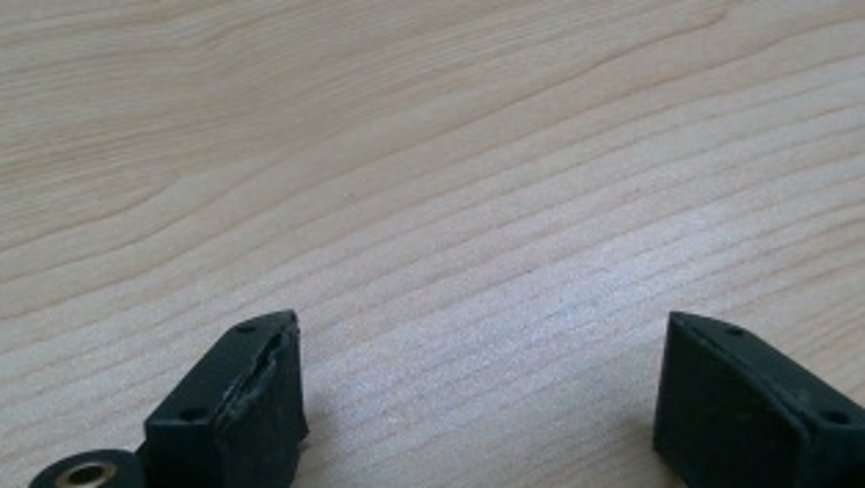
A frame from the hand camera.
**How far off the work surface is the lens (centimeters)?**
10.2 centimetres.

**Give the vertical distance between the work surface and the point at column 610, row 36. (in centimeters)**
0.0 centimetres.

